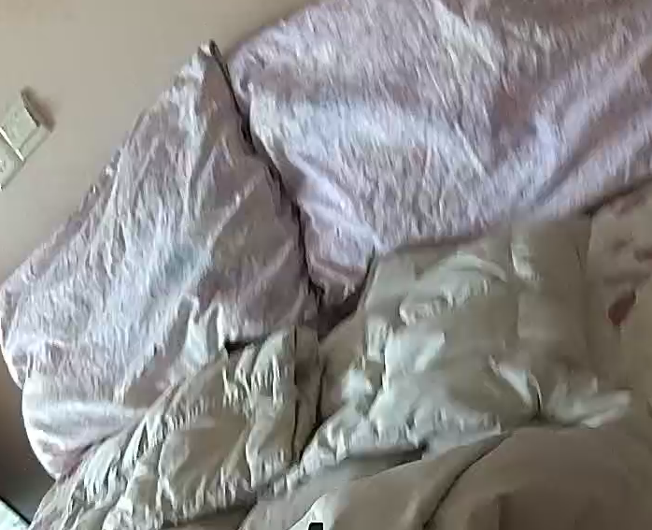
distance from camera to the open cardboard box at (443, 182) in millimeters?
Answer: This photo doesn't show any open cardboard box.
How far away from the viewer does the spot at (441, 144) sit in millimeters?
Answer: 525 millimeters, roughly.
How far apart are the spot at (636, 17) and the spot at (149, 249) in real space, point to point in millimeters?
Answer: ~596 millimeters
How far is the jacket at (455, 385) to the spot at (361, 196) in millimeters?
Answer: Just about 322 millimeters.
